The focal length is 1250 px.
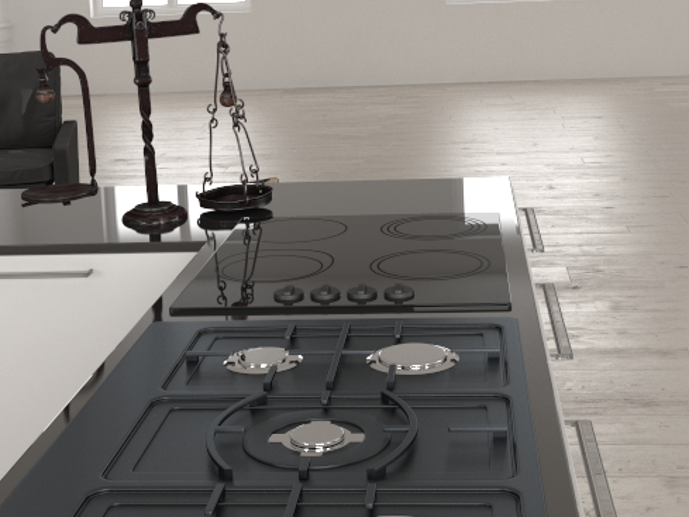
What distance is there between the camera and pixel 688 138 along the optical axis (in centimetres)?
873

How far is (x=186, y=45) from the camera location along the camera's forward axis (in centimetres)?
1307

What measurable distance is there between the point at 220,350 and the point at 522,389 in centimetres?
43

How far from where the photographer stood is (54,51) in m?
13.2

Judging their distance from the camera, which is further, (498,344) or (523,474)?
(498,344)

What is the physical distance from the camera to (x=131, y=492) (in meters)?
1.28

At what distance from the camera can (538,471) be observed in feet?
4.17

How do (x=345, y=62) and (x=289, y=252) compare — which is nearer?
(x=289, y=252)

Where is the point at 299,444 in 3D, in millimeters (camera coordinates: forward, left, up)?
(1369, 48, -194)

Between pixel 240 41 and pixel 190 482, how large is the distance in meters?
12.0

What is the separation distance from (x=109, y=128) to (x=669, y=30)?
5.85 metres

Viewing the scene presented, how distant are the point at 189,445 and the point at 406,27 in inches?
462

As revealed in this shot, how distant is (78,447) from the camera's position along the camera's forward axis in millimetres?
1381

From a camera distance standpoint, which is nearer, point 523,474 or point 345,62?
point 523,474

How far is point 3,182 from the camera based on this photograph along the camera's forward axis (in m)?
5.64

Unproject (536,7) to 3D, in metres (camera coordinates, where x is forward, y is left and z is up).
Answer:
(12.64, -1.98, 2.57)

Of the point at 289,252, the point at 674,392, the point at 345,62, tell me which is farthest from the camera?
the point at 345,62

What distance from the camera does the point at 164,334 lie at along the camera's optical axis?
176 cm

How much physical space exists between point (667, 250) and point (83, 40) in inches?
152

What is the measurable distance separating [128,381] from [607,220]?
16.5ft

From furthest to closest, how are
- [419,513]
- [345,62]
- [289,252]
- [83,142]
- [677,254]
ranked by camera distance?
[345,62]
[83,142]
[677,254]
[289,252]
[419,513]

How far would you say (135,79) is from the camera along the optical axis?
97.1 inches

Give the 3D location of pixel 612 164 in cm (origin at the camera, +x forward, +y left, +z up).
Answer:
(788, -169, 60)
